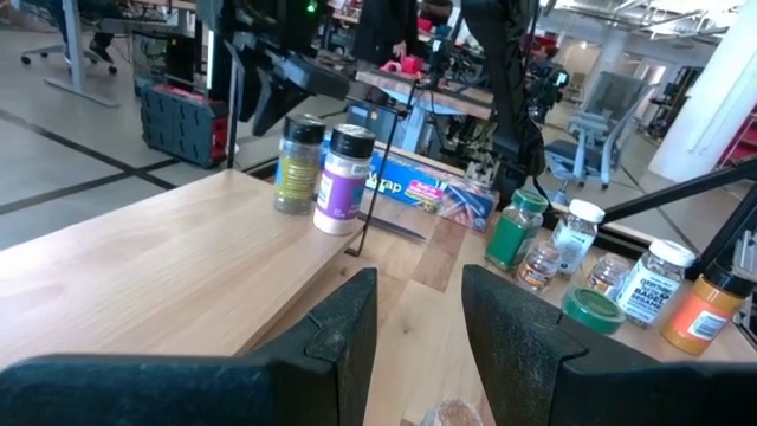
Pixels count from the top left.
Question: Before I do anything, I need to know how wide the purple label at column 342, row 182 is.
Answer: Roughly 1.8 in

Question: Depth reading at the purple label at column 342, row 182?
Answer: Roughly 15.2 in

Question: Depth estimate for the dark-lidded jar at column 297, row 165, please.
Answer: Roughly 16.4 in

Question: How far off is the purple label at column 342, row 182 from the dark-lidded jar at column 297, row 165?
Answer: Roughly 2.5 in

